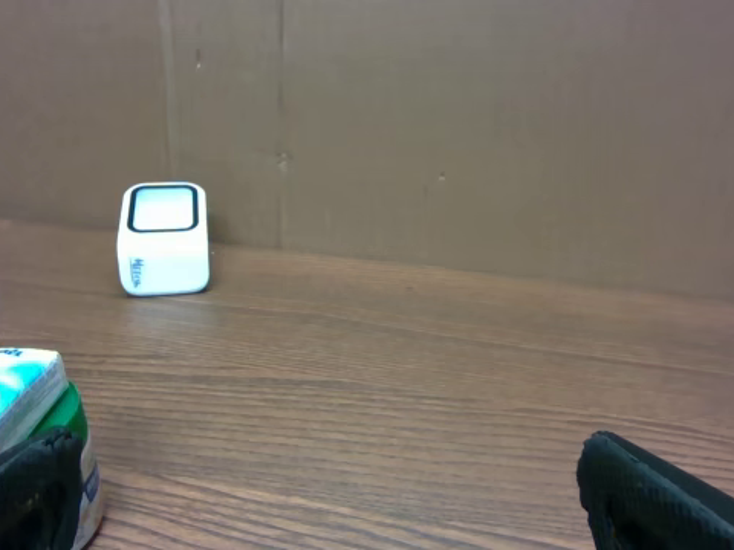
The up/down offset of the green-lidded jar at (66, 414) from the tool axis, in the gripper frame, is 0.093m down.
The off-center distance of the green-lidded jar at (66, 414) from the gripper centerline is 0.137m left.
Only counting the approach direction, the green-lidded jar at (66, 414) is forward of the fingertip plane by 0.119m.
